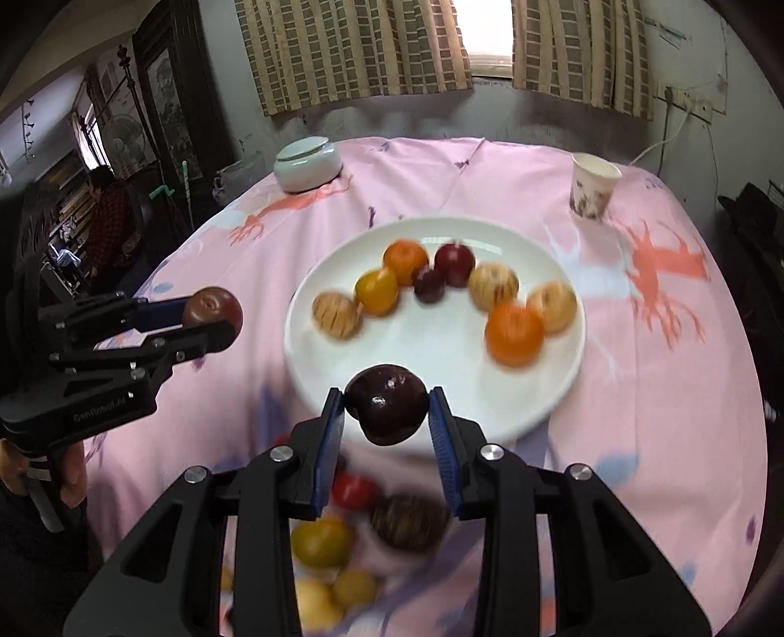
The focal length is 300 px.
Moving the patterned paper cup over to the white plate located at (422,353) requires a horizontal shift in the frame to the left.
Pushing the dark purple plum to the pale green lidded jar moves it, in depth from the camera, farther
In the image, the patterned paper cup is, relative to the dark purple plum, on the right.
The side of the image the patterned paper cup must move toward to reach the pale green lidded jar is the left.
